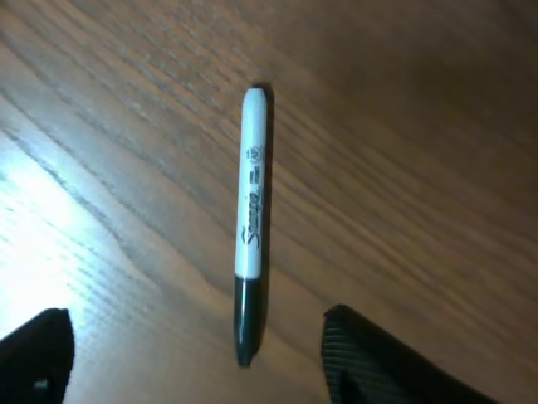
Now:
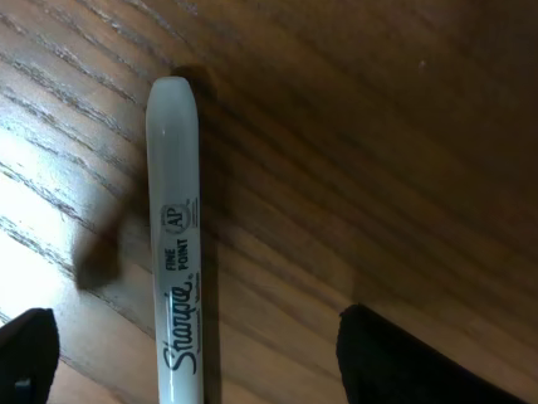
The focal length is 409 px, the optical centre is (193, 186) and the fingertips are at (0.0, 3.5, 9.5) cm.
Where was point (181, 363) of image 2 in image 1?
[251, 240]
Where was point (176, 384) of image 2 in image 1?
[248, 253]
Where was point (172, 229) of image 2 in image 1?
[253, 160]
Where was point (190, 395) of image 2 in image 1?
[255, 262]
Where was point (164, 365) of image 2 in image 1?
[241, 241]
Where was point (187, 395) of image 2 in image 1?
[253, 262]
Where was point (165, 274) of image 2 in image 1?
[247, 185]
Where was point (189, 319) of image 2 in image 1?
[257, 213]
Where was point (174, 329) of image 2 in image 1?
[249, 218]
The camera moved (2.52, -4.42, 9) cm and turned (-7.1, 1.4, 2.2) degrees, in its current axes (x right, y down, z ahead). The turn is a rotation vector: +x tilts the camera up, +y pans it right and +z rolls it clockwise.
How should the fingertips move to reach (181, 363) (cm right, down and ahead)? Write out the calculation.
In image 1: (251, 240)
Lens distortion: small
Corrected for the turn = (251, 240) rotated by (7.1, -1.4, -2.2) degrees = (241, 187)
Parallax in y = 187 - 363 = -176 px
Pixels from centre = 187 - 186 = 1 px
Depth = (focal length × move down - pixels from centre × move ahead) / parallax = (409 × (-4.42) - 1 × 9) / (-176) = (-1807.78 - 9) / (-176) = -1816.78 / (-176) = 10.3 cm
Right of the camera = (x - centre x) × depth / focal length = (181 - 193) × 10.3 / 409 = -0.3 cm
Down from the camera = (y - centre y) × depth / focal length = (363 - 186) × 10.3 / 409 = 4.5 cm
Offset = (right, down, depth) - fingertips = (-0.3, 4.5, 10.3) - (0.0, 3.5, 9.5) = (-0.3, 1.0, 0.8) cm
Between the fingers? maybe
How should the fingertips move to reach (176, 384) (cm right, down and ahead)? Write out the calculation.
In image 1: (248, 253)
Lens distortion: small
Corrected for the turn = (248, 253) rotated by (7.1, -1.4, -2.2) degrees = (239, 200)
Parallax in y = 200 - 384 = -184 px
Pixels from centre = 200 - 186 = 14 px
Depth = (focal length × move down - pixels from centre × move ahead) / parallax = (409 × (-4.42) - 14 × 9) / (-184) = (-1807.78 - 126) / (-184) = -1933.78 / (-184) = 10.5 cm
Right of the camera = (x - centre x) × depth / focal length = (176 - 193) × 10.5 / 409 = -0.4 cm
Down from the camera = (y - centre y) × depth / focal length = (384 - 186) × 10.5 / 409 = 5.1 cm
Offset = (right, down, depth) - fingertips = (-0.4, 5.1, 10.5) - (0.0, 3.5, 9.5) = (-0.4, 1.6, 1.0) cm
Between the fingers? no
